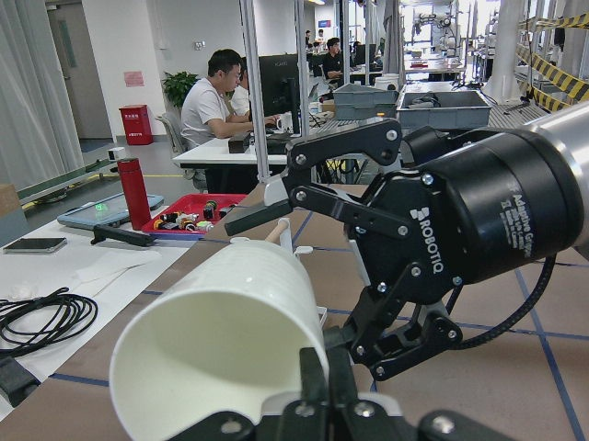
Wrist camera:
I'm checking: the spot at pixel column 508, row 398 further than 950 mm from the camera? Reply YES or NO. NO
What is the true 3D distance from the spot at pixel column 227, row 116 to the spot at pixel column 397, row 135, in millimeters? 2611 mm
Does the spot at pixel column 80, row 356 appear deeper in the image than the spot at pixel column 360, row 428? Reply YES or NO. YES
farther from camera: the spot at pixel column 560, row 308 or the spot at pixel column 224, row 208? the spot at pixel column 224, row 208
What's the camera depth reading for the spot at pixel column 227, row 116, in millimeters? 2708 mm
